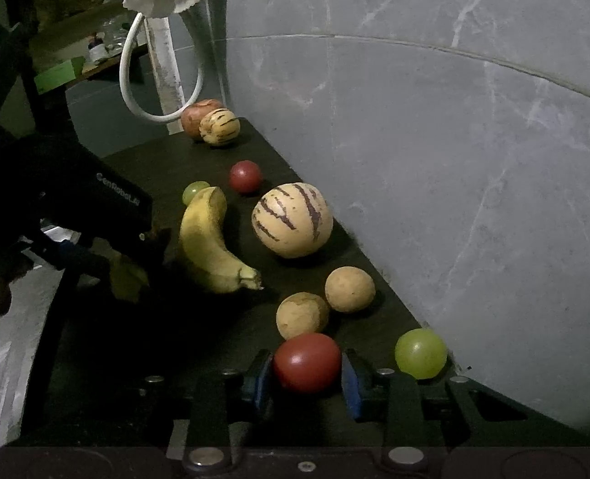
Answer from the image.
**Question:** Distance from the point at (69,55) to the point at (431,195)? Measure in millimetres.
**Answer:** 2236 mm

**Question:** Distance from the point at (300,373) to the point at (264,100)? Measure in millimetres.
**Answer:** 348 mm

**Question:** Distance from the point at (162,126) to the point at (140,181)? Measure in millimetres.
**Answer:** 831 mm

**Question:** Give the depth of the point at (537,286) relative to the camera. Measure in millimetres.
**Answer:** 100 mm

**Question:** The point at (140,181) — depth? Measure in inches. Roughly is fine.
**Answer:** 16 in

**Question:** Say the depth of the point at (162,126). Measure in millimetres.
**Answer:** 1104 mm

